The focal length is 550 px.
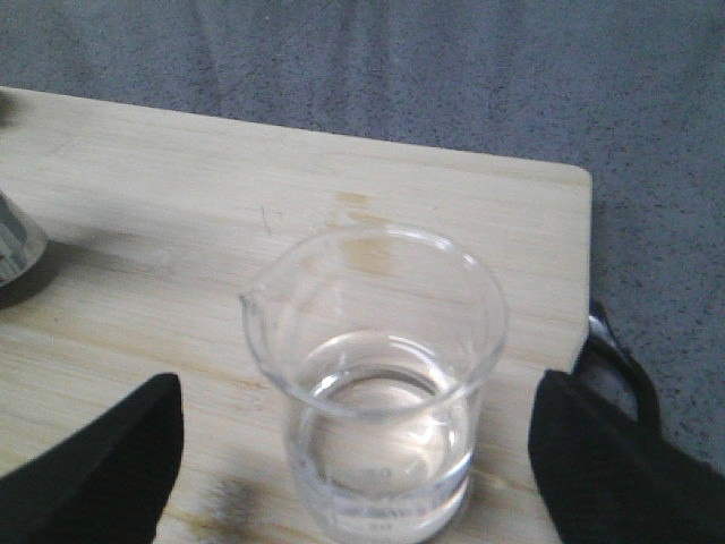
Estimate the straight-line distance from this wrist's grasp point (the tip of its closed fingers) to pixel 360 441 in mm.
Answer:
32

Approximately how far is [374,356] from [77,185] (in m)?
0.166

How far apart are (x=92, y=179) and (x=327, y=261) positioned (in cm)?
17.6

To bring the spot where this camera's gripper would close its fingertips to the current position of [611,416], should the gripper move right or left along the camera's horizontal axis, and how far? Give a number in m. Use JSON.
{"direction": "right", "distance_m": 0.041}

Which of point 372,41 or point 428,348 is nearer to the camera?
point 428,348

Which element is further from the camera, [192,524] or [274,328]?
[192,524]

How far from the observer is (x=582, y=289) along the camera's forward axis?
190mm

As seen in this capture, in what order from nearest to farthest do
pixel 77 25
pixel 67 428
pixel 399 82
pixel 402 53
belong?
pixel 67 428
pixel 399 82
pixel 402 53
pixel 77 25

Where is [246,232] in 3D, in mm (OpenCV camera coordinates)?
(-47, -11, 219)

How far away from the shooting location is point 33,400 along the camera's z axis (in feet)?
0.528

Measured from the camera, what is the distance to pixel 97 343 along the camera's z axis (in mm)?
177

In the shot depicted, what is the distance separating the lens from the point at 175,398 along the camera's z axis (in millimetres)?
111

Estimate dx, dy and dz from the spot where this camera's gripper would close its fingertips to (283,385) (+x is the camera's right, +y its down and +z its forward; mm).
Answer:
(-15, -10, -23)

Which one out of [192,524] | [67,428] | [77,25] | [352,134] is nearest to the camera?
[192,524]

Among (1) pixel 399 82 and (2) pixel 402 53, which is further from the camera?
(2) pixel 402 53

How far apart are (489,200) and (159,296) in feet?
0.441

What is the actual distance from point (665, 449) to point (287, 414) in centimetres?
9.5

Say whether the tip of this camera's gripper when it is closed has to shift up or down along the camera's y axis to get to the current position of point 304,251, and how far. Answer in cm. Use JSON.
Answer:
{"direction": "up", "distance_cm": 3.4}

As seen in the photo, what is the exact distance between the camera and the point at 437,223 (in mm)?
220

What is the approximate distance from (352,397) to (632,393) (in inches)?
3.55

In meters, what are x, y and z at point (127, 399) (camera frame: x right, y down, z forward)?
(-0.042, 0.025, 0.099)

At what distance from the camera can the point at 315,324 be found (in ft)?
0.462

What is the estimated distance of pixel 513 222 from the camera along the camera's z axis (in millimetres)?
219

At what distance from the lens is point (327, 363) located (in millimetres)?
161

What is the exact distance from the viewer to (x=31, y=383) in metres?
0.166

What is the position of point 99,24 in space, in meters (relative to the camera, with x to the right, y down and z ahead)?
(-0.218, -0.192, 0.457)

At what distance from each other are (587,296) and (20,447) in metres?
0.175
